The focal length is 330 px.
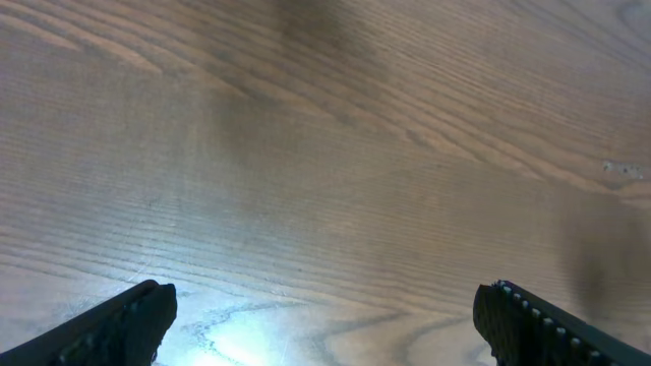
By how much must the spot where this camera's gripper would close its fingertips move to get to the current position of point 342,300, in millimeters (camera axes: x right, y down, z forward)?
(15, 85, 239)

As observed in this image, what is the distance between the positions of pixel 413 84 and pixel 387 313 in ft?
0.809

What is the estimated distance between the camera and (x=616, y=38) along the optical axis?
0.454 meters

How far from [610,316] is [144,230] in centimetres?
59.3

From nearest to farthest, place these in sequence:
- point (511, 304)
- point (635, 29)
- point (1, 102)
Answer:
point (511, 304), point (1, 102), point (635, 29)

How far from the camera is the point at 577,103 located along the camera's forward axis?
1.417 ft

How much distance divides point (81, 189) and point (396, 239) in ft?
0.954

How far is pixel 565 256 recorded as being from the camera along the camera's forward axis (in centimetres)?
42.7

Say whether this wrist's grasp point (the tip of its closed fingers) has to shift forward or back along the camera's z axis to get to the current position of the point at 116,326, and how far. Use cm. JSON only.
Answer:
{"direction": "back", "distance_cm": 2.1}

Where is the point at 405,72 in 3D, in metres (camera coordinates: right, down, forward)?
(0.083, -0.119, 0.354)

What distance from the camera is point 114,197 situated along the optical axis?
0.273m

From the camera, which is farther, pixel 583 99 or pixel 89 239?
pixel 583 99

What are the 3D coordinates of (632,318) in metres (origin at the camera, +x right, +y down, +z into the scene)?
(0.433, 0.193, 0.467)

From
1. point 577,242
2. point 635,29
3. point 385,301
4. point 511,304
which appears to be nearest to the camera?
point 511,304

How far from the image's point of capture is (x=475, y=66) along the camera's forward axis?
15.03 inches

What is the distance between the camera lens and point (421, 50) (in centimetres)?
36.0

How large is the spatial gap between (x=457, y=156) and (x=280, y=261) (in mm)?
227

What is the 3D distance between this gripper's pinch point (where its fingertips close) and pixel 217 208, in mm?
225

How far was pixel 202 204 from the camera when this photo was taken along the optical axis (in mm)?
294

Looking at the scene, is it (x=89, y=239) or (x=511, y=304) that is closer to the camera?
(x=511, y=304)

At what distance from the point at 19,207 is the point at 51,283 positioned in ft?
0.208

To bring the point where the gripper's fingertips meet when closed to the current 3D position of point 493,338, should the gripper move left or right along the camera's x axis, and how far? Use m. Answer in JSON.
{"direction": "right", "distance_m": 0.047}

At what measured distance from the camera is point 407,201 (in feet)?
1.167

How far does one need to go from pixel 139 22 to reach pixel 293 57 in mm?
133

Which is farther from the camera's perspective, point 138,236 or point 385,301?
point 385,301

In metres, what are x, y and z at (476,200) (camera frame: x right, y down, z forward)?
(0.173, 0.020, 0.384)

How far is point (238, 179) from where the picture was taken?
0.303m
